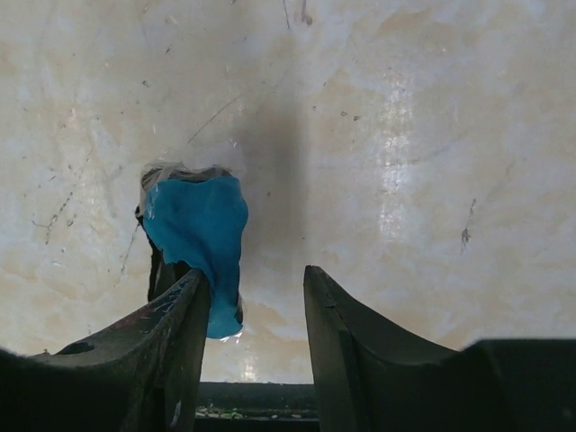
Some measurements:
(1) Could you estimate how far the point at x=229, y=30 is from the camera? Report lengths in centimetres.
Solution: About 16.0 centimetres from the camera.
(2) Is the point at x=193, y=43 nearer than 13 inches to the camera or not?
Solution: Yes.
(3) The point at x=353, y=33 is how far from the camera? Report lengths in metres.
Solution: About 0.161 metres from the camera.
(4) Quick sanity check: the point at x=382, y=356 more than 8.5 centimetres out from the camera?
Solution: No.
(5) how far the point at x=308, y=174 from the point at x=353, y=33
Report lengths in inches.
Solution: The distance is about 2.4 inches.
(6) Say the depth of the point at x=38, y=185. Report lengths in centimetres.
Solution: 18.1 centimetres.
